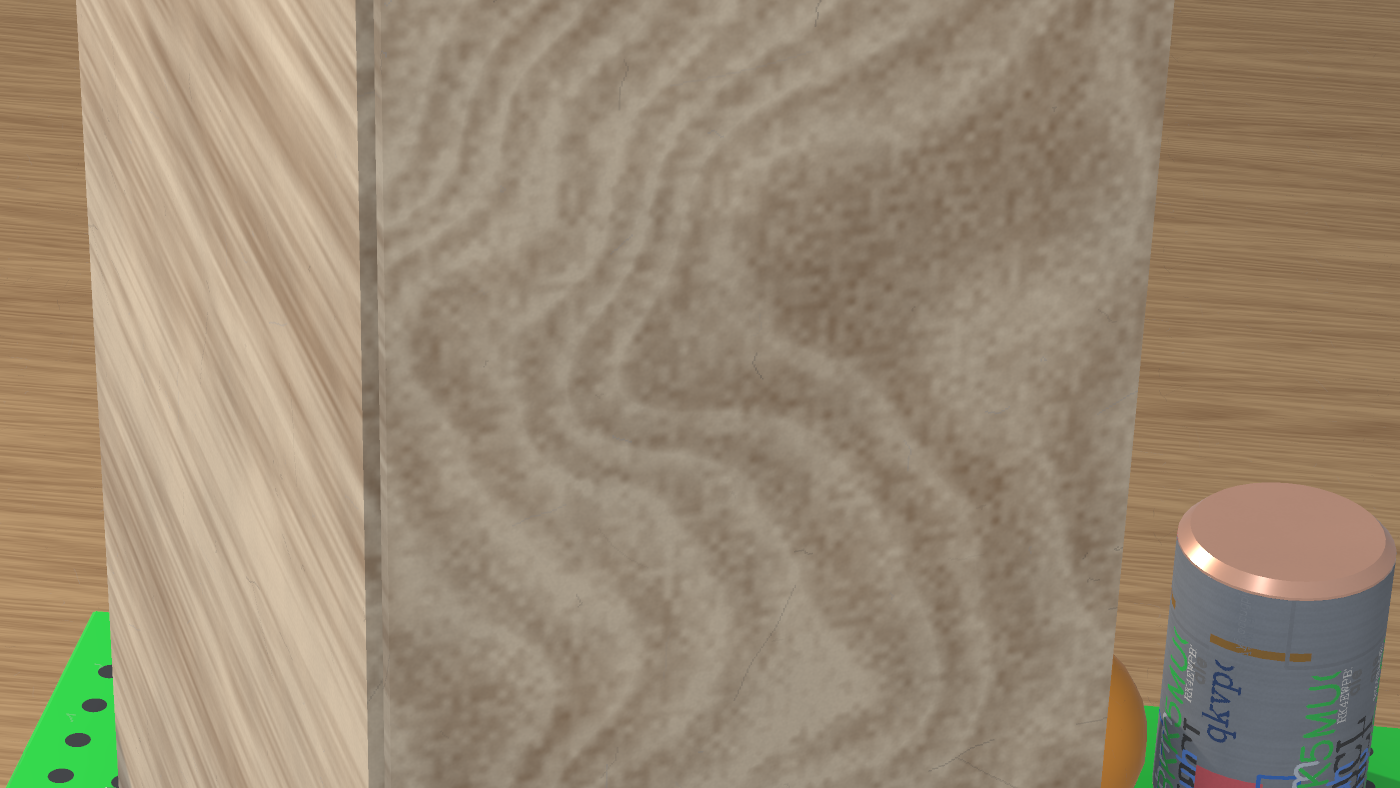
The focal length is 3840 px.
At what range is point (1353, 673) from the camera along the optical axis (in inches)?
51.07

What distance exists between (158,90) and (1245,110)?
320.5 centimetres

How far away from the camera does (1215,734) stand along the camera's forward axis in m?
1.309

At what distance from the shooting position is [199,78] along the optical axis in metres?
0.886

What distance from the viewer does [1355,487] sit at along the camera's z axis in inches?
132.33

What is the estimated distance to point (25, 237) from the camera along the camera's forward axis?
146.32 inches

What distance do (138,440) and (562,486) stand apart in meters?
0.287

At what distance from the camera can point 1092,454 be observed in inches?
32.44

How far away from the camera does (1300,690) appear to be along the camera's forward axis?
4.238 feet

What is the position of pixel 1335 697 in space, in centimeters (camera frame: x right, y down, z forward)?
(21.5, 10.2, 129.8)

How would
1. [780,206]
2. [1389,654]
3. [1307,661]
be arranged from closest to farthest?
1. [780,206]
2. [1307,661]
3. [1389,654]

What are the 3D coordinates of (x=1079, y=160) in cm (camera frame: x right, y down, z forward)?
(7.8, -4.8, 78.7)

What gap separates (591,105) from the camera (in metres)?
0.744

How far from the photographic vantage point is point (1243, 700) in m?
1.297

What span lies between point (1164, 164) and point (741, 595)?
3.170 m

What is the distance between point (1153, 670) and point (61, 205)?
1275 millimetres

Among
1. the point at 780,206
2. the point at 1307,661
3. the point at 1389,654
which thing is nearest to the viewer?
the point at 780,206

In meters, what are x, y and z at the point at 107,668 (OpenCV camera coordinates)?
(-0.218, 0.101, 1.411)

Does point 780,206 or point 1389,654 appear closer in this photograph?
point 780,206

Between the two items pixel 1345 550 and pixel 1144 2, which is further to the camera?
pixel 1345 550

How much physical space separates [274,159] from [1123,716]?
0.560 m

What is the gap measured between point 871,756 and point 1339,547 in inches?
19.20

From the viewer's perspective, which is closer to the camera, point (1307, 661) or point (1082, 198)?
point (1082, 198)
